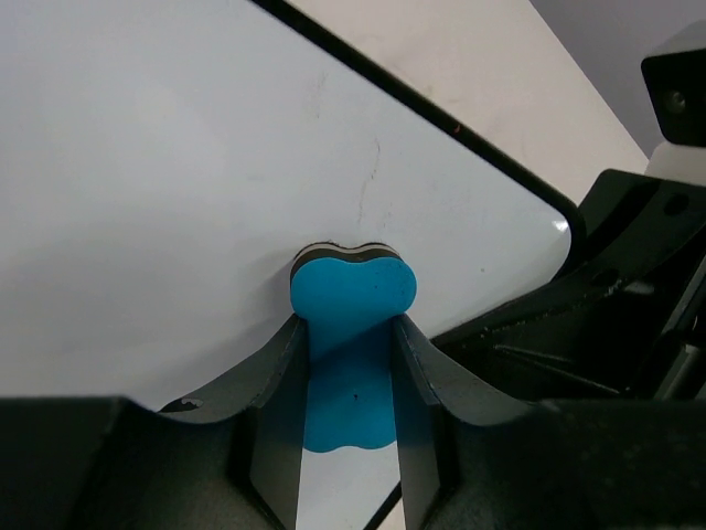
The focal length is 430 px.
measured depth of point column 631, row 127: 0.47 m
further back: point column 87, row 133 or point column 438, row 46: point column 438, row 46
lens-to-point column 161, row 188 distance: 0.12 m
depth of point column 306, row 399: 0.13 m
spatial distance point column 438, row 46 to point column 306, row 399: 0.34 m
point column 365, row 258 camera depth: 0.13 m
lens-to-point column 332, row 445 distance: 0.14 m
